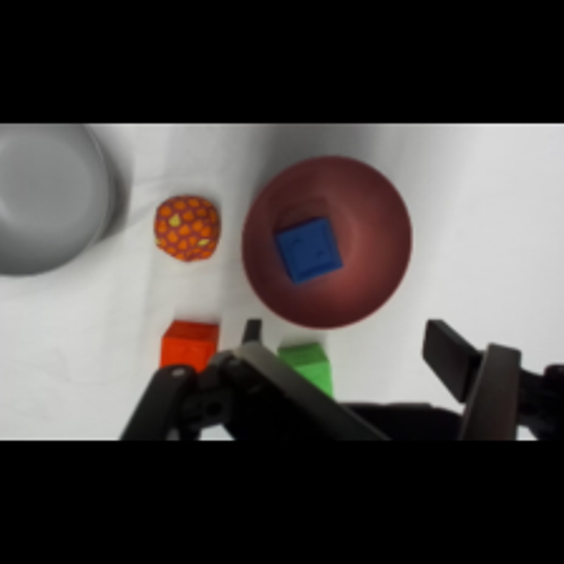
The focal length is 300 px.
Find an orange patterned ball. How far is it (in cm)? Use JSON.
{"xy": [187, 227], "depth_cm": 29.0}
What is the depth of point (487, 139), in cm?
35.7
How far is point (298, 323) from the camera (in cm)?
32.0
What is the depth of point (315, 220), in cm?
32.7
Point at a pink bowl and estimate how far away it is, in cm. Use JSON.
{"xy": [368, 217], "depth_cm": 34.4}
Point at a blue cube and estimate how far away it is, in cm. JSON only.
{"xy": [308, 250], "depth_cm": 32.9}
